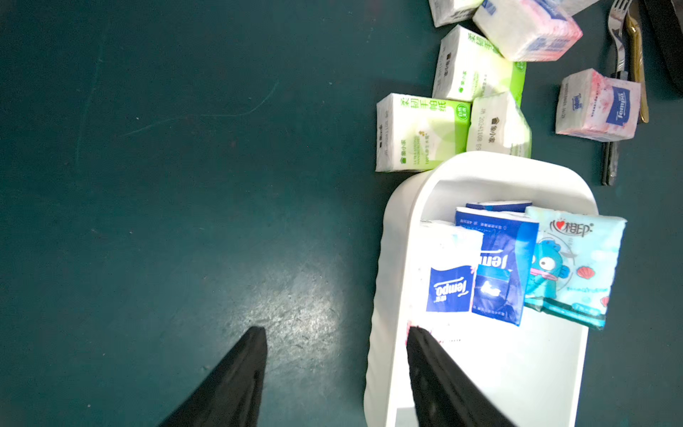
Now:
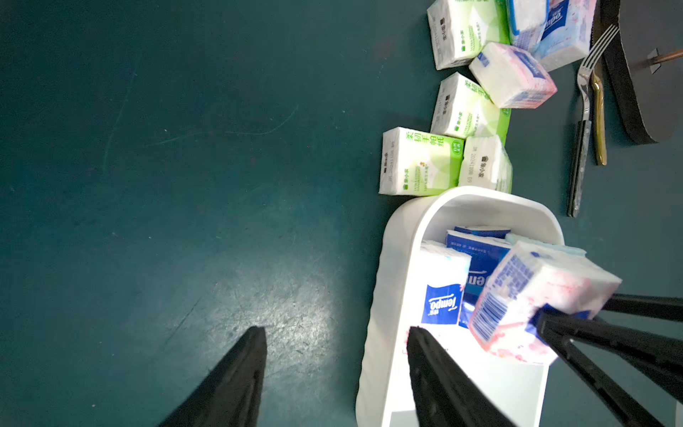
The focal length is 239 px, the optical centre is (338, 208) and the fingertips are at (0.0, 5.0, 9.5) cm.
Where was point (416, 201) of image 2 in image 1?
[416, 176]
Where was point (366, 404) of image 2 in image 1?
[373, 400]
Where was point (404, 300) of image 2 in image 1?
[403, 287]
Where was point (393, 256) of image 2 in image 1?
[393, 239]
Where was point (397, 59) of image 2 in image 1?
[388, 20]
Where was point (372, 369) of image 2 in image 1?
[376, 363]
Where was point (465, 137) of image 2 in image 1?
[472, 100]
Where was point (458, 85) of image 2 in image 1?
[460, 40]
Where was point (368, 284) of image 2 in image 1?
[370, 271]
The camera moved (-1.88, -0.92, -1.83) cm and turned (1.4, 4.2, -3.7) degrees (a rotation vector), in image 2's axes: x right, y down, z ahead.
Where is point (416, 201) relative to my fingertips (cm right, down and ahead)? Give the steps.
In image 1: (416, 176)
Lens distortion: small
Without the rotation = (416, 176) rotated by (-1.4, -4.2, 3.7) degrees = (399, 187)
Disparity in x = 399 - 416 = -17 px
Pixels from centre = 399 - 338 = 61 px
Depth = (focal length * move right - pixels from centre * move ahead) / disparity = (239 * (-1.88) - 61 * (-1.83)) / (-17) = (-449.32 - (-111.63)) / (-17) = -337.69 / (-17) = 19.9 cm
Right of the camera = (x - centre x) * depth / focal length = (416 - 338) * 19.9 / 239 = 6.5 cm
Down from the camera = (y - centre y) * depth / focal length = (201 - 208) * 19.9 / 239 = -0.6 cm
Offset = (right, down, depth) - fingertips = (6.5, -0.6, 19.9) - (0.0, 5.0, 9.5) = (6.5, -5.6, 10.4) cm
Between the fingers? no
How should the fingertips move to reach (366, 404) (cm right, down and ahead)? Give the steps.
In image 1: (373, 400)
Lens distortion: small
Without the rotation = (373, 400) rotated by (-1.4, -4.2, 3.7) degrees = (343, 410)
Disparity in x = 343 - 366 = -23 px
Pixels from centre = 343 - 338 = 5 px
Depth = (focal length * move right - pixels from centre * move ahead) / disparity = (239 * (-1.88) - 5 * (-1.83)) / (-23) = (-449.32 - (-9.15)) / (-23) = -440.17 / (-23) = 19.1 cm
Right of the camera: about 2.3 cm
Down from the camera: about 14.7 cm
Offset = (right, down, depth) - fingertips = (2.3, 14.7, 19.1) - (0.0, 5.0, 9.5) = (2.3, 9.7, 9.6) cm
Between the fingers? no
